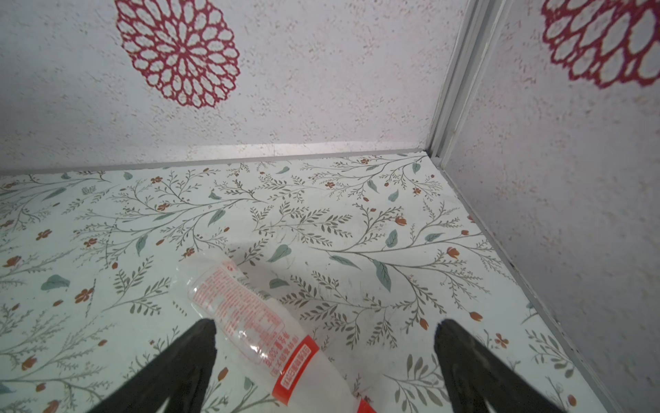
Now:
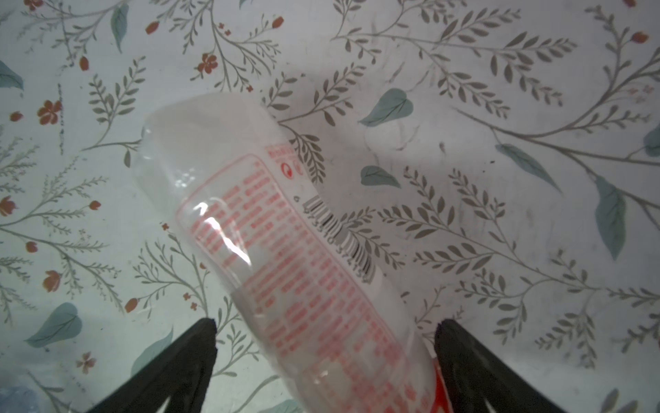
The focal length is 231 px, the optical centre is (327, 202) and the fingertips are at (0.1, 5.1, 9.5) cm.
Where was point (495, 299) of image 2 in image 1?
[343, 326]
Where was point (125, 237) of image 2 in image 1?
[120, 357]
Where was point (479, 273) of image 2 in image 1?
[333, 315]
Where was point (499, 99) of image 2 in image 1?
[327, 239]
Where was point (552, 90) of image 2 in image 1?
[347, 232]
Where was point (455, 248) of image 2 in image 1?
[319, 306]
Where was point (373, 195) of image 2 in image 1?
[276, 292]
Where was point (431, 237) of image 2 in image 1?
[307, 304]
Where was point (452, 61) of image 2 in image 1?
[305, 229]
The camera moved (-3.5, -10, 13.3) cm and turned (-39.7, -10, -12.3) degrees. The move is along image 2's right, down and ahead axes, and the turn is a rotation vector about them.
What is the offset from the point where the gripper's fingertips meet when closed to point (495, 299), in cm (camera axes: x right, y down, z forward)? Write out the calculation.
Same point in image 1: (343, 326)
Lens distortion: small
Without the rotation = (343, 326) rotated by (39.7, 10, 12.3) degrees = (374, 161)
Parallax in y = 161 - 299 = -138 px
Pixels from centre = 161 - 202 = -41 px
Depth = (focal length * move down - pixels from centre * move ahead) / parallax = (231 * (-10) - (-41) * 13.3) / (-138) = (-2310 - (-545.3)) / (-138) = -1764.7 / (-138) = 12.8 cm
Right of the camera ≈ 9.3 cm
Down from the camera ≈ 5.0 cm
From the fingertips = (right, down, depth) - fingertips = (9.3, 5.0, 12.8) - (0.1, 5.1, 9.5) = (9.2, -0.1, 3.3) cm
If I closed now, would that point be between the fingertips? no
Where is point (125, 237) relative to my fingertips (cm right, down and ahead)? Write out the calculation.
Same point in image 1: (120, 357)
Lens distortion: small, but non-square pixels can throw off triangulation
Depth ≈ 13.9 cm
Right of the camera = (x - centre x) * depth / focal length = (125 - 327) * 13.9 / 231 = -12.2 cm
Down from the camera = (y - centre y) * depth / focal length = (237 - 202) * 13.9 / 231 = 2.1 cm
From the fingertips = (right, down, depth) - fingertips = (-12.2, 2.1, 13.9) - (0.1, 5.1, 9.5) = (-12.3, -3.0, 4.4) cm
If I closed now, would that point be between the fingertips? no
